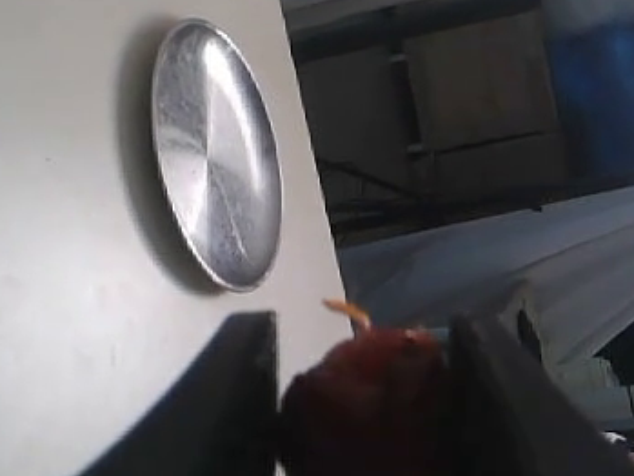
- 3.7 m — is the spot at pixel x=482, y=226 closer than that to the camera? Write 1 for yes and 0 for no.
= 1
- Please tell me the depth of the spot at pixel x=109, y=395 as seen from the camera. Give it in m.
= 0.51
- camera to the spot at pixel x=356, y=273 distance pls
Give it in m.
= 2.46
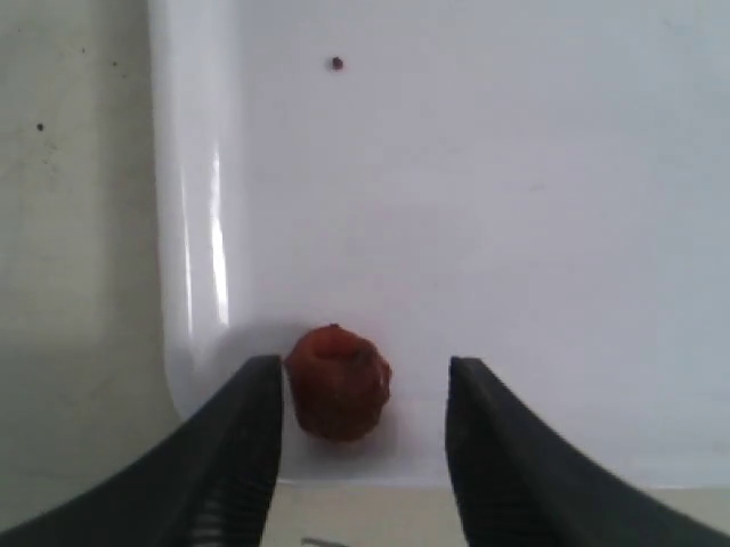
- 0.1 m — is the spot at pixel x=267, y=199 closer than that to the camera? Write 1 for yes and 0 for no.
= 0
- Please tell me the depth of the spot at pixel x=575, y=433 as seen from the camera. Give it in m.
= 0.14
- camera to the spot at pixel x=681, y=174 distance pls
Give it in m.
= 0.13
